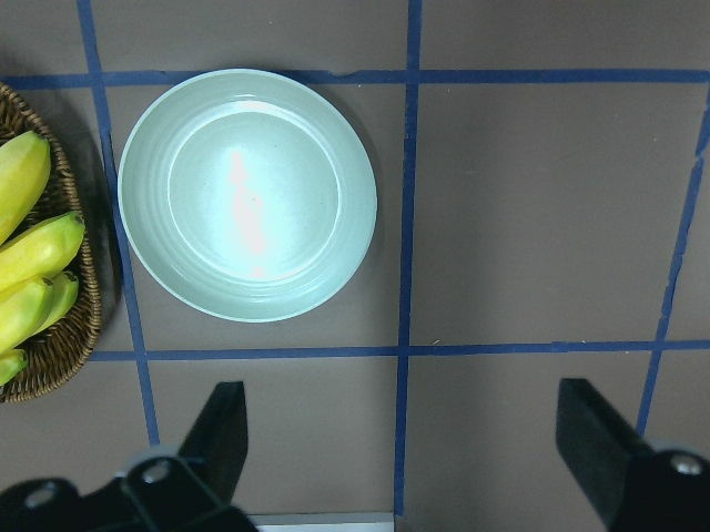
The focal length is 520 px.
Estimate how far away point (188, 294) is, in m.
0.425
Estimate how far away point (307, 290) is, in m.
0.434
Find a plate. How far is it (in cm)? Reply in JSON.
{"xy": [247, 194], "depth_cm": 41.6}
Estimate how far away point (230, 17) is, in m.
0.377
